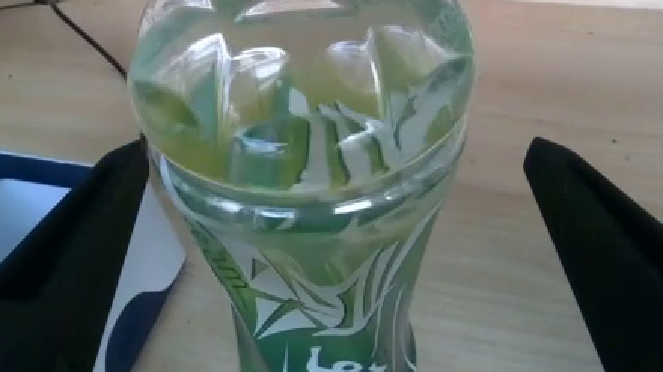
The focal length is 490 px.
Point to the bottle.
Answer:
[299,205]

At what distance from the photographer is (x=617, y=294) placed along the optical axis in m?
0.092

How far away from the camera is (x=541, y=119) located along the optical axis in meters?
0.324

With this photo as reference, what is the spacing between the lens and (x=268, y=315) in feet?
0.392

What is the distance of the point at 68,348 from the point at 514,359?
0.623 ft

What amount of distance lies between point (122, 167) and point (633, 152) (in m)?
0.301

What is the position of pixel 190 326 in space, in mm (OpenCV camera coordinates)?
(-67, 66, 230)

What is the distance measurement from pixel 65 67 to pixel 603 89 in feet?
1.323

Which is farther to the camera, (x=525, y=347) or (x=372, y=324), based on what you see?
(x=525, y=347)

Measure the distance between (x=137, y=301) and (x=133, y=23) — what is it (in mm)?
290

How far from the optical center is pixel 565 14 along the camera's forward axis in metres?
0.407

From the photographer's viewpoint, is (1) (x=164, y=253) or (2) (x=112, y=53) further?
(2) (x=112, y=53)

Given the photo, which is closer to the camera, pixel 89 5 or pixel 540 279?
pixel 540 279

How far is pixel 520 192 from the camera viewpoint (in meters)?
0.282

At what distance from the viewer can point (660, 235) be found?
0.090 meters

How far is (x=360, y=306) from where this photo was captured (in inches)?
4.53

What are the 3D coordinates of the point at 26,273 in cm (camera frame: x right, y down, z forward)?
(-4.9, 1.4, 7.6)

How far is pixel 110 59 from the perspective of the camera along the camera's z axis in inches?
15.11
